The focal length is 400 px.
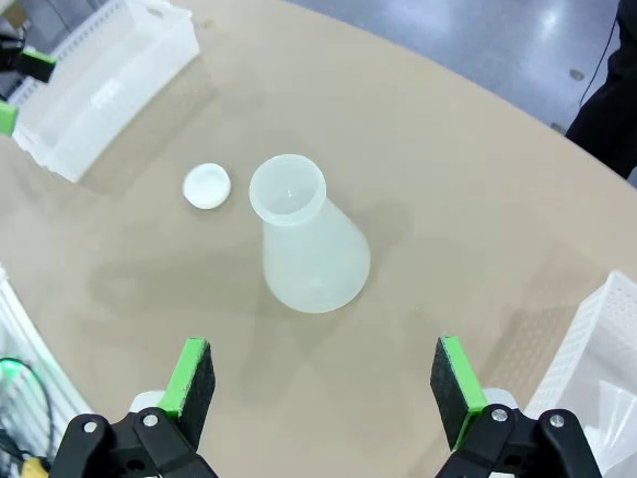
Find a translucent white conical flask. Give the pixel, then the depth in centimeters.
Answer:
(310,252), 28.0 centimeters

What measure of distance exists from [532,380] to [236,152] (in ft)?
1.34

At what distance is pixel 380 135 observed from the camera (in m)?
0.44

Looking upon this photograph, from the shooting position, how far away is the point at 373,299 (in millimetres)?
378

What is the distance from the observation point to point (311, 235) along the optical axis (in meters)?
0.26

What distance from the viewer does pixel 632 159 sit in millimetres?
796

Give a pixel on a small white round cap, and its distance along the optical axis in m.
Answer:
(208, 184), 0.440 m

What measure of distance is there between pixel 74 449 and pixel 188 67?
0.55 metres

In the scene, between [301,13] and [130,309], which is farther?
[301,13]

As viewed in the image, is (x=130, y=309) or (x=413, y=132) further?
(x=413, y=132)

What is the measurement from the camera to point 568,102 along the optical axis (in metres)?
1.42

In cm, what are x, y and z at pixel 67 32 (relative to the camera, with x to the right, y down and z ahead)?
(-179.8, -148.7, 215.6)

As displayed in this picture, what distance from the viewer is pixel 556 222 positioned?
14.90 inches

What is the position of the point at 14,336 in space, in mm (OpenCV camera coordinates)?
(-559, 181, 561)

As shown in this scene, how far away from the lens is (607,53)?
4.901 ft

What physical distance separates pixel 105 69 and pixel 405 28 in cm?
151.7

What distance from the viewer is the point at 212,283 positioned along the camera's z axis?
40.4 centimetres

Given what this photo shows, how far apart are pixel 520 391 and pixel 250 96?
0.46 metres

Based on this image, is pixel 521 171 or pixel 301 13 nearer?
pixel 521 171
